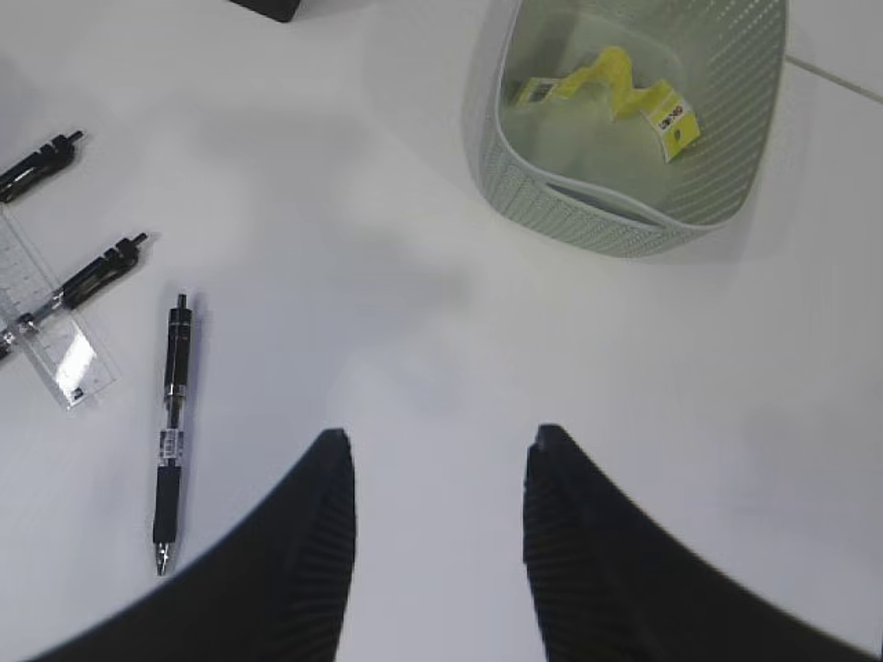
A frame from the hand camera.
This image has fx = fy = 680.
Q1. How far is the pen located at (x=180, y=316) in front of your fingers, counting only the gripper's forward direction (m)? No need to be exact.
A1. 0.24 metres

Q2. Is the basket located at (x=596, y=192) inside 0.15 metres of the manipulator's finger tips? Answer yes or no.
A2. no

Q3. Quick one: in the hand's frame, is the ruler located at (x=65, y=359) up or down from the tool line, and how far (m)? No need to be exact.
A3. down 0.11 metres

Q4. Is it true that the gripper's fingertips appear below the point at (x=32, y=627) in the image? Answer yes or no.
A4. no

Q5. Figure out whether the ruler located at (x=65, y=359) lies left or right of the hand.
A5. left

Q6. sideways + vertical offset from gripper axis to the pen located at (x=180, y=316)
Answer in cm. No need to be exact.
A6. left 14 centimetres, down 9 centimetres

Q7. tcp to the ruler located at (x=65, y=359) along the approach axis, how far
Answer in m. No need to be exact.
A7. 0.23 metres

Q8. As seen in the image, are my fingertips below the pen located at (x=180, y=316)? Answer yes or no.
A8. yes

